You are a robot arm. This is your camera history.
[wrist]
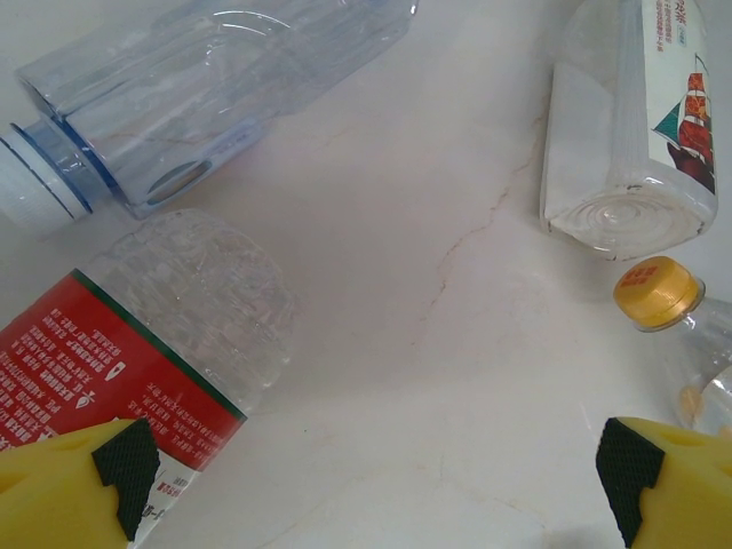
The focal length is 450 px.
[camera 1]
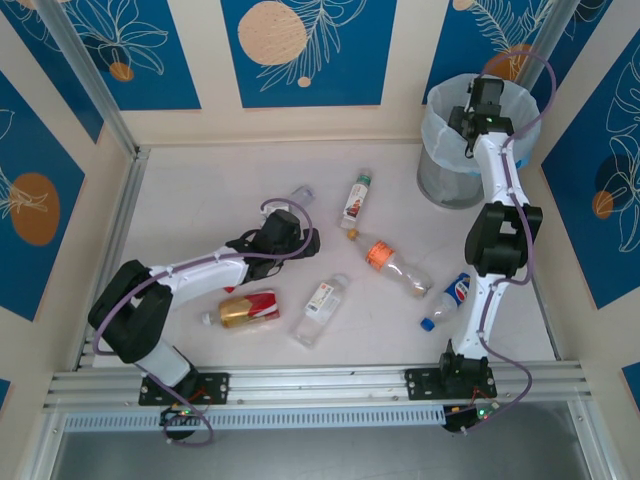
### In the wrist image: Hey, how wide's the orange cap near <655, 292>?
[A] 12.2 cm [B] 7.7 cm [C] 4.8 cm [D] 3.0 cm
[D]

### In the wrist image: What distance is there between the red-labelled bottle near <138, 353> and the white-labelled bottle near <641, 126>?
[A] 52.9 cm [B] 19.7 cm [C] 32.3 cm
[B]

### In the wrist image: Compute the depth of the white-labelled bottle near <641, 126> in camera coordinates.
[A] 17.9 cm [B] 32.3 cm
[A]

